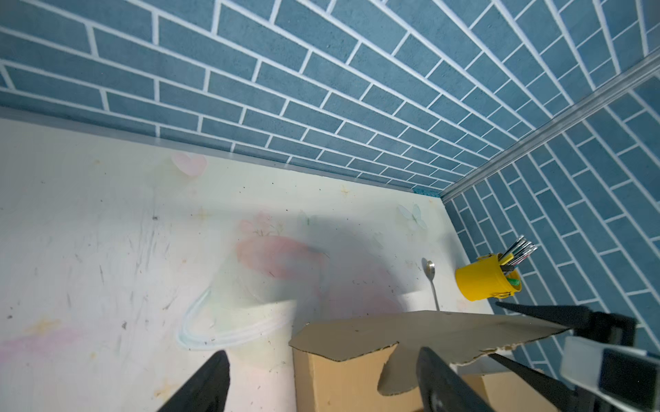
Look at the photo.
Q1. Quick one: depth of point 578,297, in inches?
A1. 24 inches

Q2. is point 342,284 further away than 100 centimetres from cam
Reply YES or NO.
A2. NO

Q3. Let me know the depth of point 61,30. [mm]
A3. 264 millimetres

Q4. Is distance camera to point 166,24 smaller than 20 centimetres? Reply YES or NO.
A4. NO

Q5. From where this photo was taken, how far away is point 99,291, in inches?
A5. 11 inches

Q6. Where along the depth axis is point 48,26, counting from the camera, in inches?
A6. 10 inches

